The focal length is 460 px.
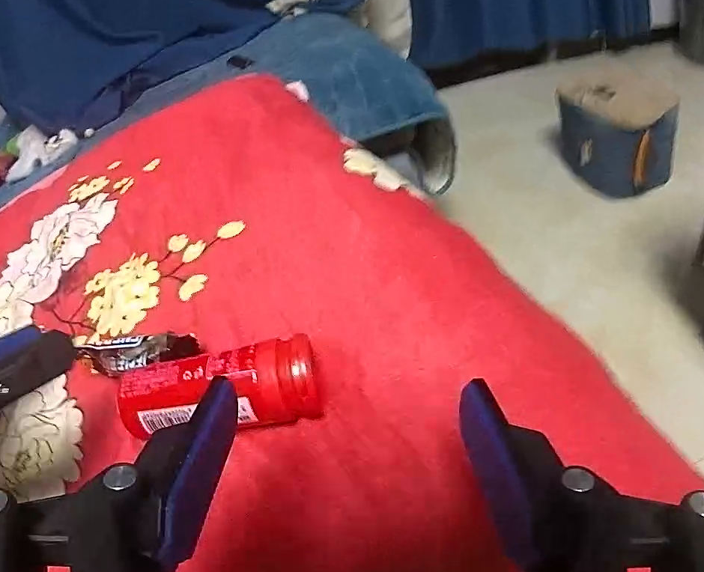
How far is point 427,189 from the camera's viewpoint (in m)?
0.928

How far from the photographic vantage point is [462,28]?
1499 mm

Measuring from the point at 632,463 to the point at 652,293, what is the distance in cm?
85.5

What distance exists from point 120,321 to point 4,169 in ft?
4.489

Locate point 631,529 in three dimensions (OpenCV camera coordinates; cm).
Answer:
(5.0, 4.4, 6.3)

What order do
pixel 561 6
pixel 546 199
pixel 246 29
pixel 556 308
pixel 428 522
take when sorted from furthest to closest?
pixel 561 6 → pixel 246 29 → pixel 546 199 → pixel 556 308 → pixel 428 522

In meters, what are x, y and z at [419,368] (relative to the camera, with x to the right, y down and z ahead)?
(0.027, 0.033, 0.178)

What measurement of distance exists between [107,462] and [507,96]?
1704 millimetres

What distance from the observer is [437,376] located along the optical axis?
173mm

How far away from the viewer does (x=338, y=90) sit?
76.6 cm

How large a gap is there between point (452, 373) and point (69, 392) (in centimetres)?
21.0

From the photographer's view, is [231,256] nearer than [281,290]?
No

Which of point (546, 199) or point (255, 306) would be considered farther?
point (546, 199)

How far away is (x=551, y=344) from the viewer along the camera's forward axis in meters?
0.177

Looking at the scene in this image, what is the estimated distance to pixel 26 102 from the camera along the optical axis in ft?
3.713

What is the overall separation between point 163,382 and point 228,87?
429mm

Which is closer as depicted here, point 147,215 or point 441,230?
point 441,230

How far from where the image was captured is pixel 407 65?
0.826m

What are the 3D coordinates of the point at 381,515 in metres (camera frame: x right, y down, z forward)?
(0.010, 0.077, 0.141)

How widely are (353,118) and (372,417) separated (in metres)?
0.687

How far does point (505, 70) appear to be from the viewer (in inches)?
65.92

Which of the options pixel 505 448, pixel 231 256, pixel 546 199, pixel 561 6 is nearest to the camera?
pixel 505 448

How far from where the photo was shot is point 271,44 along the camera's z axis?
103.9 cm
